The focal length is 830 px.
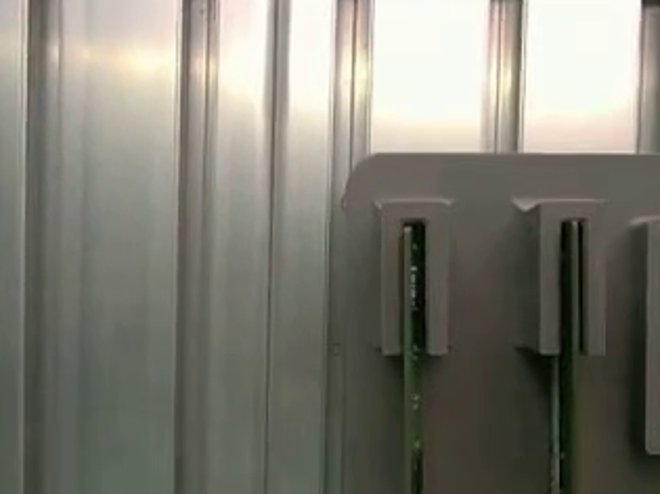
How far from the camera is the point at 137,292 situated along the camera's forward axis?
22.2cm

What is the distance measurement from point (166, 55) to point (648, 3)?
5.07 inches

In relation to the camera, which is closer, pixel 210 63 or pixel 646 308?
pixel 646 308

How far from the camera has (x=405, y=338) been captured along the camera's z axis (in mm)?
184

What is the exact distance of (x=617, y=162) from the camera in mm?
209

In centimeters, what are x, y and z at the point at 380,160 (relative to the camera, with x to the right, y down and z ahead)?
(1.3, -2.2, 21.3)

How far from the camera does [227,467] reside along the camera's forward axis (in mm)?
218

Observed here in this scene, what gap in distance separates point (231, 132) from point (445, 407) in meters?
0.09

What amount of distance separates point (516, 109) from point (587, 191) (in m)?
0.03

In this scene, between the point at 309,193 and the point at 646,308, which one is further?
the point at 309,193

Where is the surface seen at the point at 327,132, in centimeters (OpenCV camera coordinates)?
(0.0, -2.9, 22.1)

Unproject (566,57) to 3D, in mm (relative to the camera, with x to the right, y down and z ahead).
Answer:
(62, -50, 217)

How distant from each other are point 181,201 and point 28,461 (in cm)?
8.0

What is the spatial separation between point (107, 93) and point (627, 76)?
0.14 meters

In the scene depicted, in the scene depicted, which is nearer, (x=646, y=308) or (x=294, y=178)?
(x=646, y=308)

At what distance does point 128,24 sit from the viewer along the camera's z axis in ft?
0.74

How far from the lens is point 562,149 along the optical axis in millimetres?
215

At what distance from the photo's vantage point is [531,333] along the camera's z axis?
0.19 meters

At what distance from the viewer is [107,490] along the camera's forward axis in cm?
21.9

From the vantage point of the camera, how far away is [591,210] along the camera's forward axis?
0.607ft
